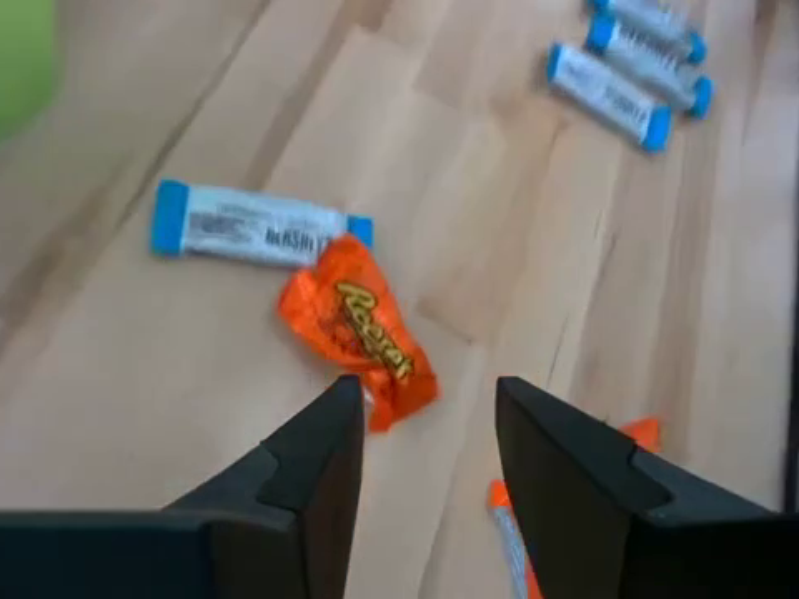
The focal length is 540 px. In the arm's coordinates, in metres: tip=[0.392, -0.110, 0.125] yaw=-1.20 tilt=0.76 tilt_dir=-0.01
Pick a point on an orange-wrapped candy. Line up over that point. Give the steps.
Orange-wrapped candy: at (338, 310)
Going straight down, the gripper lands at: (304, 449)
Offset right in the picture ≈ 0.007 m
Offset up in the picture ≈ 0.054 m
Picture right, in the arm's axes = (cos(yaw), sin(yaw)) = (cos(-1.20), sin(-1.20)) = (0.362, -0.932)
Picture up, in the arm's axes = (-sin(yaw), cos(yaw)) = (0.932, 0.362)
Move = offset right × picture right + offset up × picture up = 0.007 × (0.362, -0.932) + 0.054 × (0.932, 0.362) = (0.053, 0.013) m
Goal = tip + move = (0.392, -0.110) + (0.053, 0.013) = (0.445, -0.097) m
Distance to move = √(0.053² + 0.013²) = 0.055 m
Lined up to begin with (within 0.02 m)? 0.055 ≥ 0.02, so no
